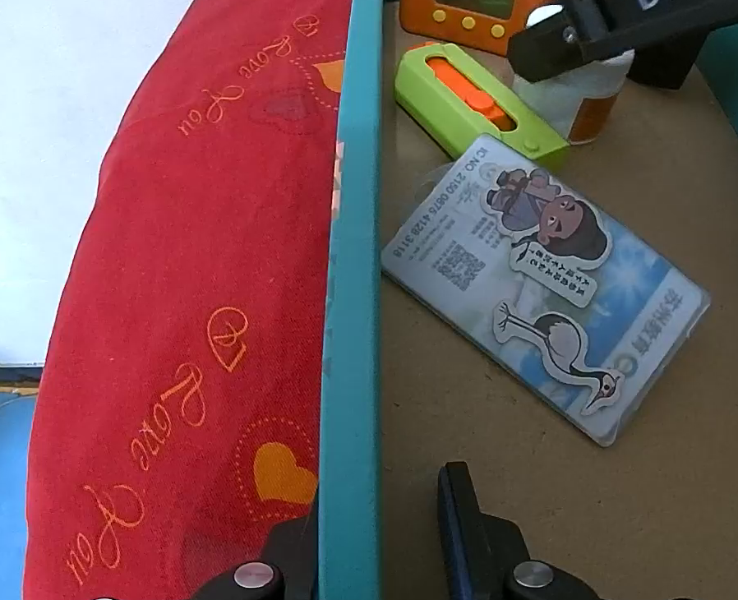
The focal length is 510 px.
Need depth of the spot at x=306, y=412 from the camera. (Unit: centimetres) 12.7 centimetres
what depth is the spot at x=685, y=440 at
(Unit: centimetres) 12.2 centimetres
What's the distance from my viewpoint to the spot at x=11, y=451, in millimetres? 661 millimetres
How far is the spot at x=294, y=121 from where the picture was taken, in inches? 7.1 inches
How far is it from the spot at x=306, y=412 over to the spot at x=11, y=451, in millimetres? 822 millimetres
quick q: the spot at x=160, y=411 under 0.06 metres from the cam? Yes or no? no
